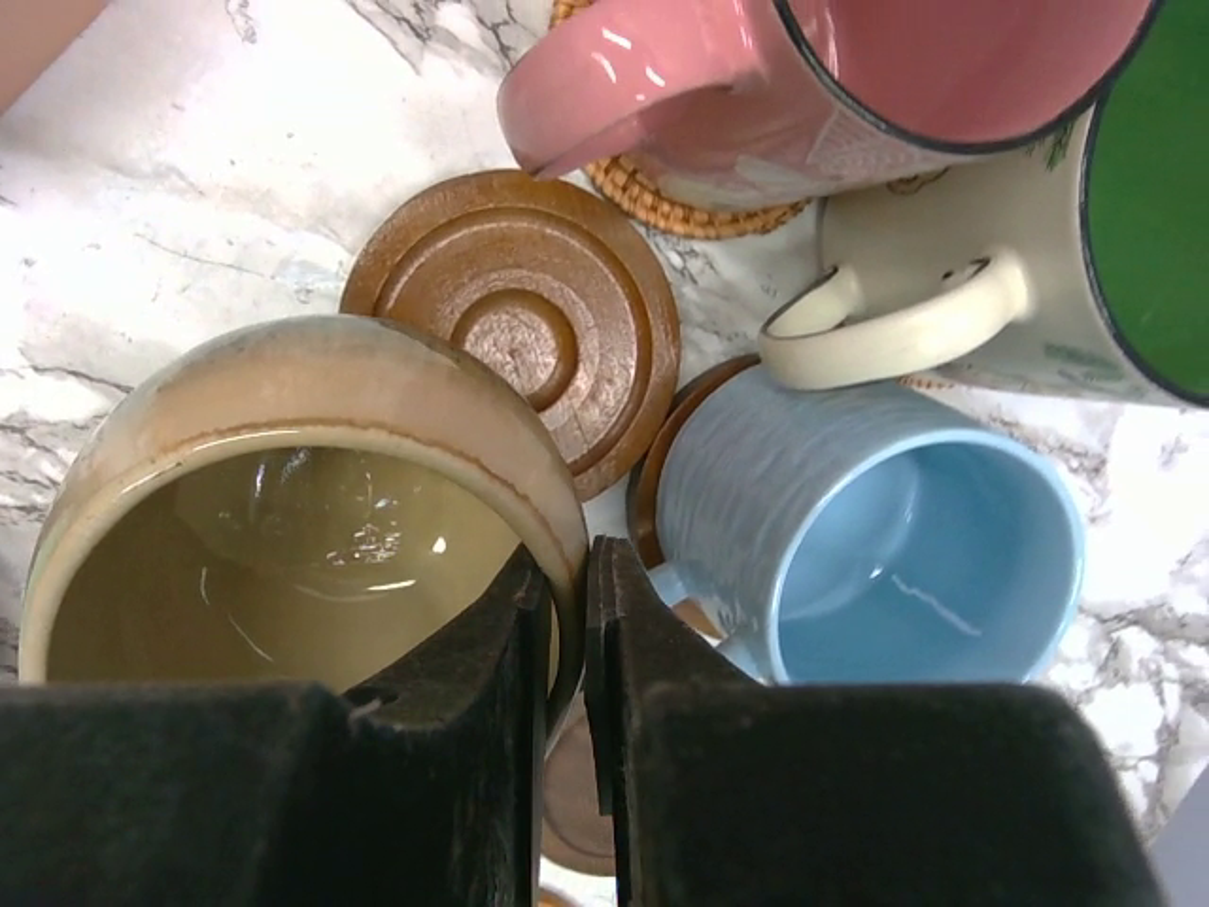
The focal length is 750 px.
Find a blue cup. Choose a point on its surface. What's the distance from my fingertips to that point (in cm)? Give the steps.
Where the fingertips would meet: at (573, 548), depth ≈ 14.9 cm
Blue cup: at (866, 537), depth ≈ 27.4 cm
Forward = object depth − fingertip depth = 27.4 − 14.9 = 12.5 cm
Right of the fingertips ≈ 10.2 cm
Down from the fingertips ≈ 1.2 cm
Total distance = √(forward² + right² + down²) = √(12.5² + 10.2² + 1.2²) = 16.2 cm
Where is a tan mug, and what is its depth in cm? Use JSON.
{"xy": [299, 499], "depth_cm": 16.4}
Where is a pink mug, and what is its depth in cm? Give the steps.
Pixel: (749, 104)
Edges: (499, 104), (1089, 104)
Apparent size = 1089 − 499 = 590 px
Actual size ≈ 11.1 cm
Depth = focal length × actual size / apparent size = 750 × 11.1 / 590 = 14.1 cm
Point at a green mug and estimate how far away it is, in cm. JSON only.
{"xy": [1043, 269], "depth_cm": 16.6}
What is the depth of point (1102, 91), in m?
0.14
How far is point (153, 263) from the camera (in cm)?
21.4
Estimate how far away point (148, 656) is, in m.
0.14
